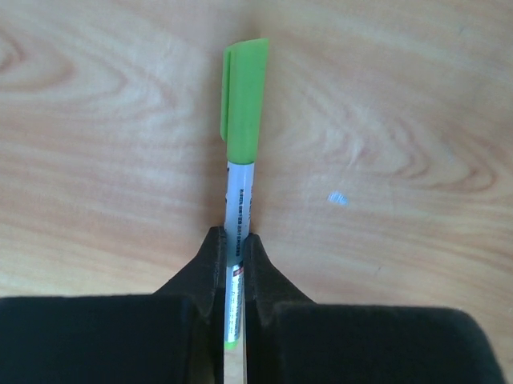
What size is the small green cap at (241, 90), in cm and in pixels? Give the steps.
Physical size ≈ 4.0 cm
Opposite edges: (234, 162), (247, 41)
Size in pixels = √((247 − 234)² + (162 − 41)²) = 122 px
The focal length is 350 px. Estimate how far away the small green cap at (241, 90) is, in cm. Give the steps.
Distance from the camera = focal length × physical size ÷ size in pixels = 350 × 4.0 ÷ 122 = 11.5 cm
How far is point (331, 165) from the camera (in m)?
0.136
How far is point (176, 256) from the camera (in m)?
0.157
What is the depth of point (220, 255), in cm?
11.0
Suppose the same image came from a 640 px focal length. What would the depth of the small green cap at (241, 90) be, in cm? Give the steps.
Distance from the camera = focal length × physical size ÷ size in pixels = 640 × 4.0 ÷ 122 = 21.0 cm
